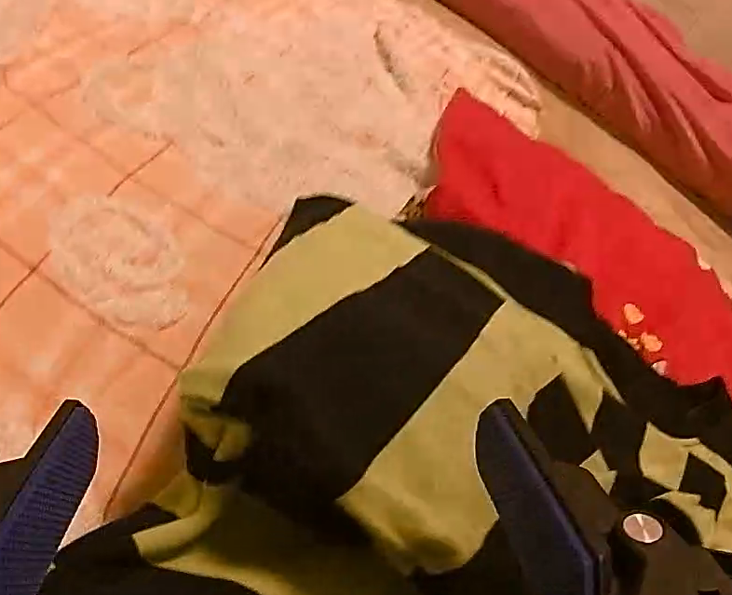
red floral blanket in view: YES.
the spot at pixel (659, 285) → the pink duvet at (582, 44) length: 42.2 cm.
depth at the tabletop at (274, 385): Not found.
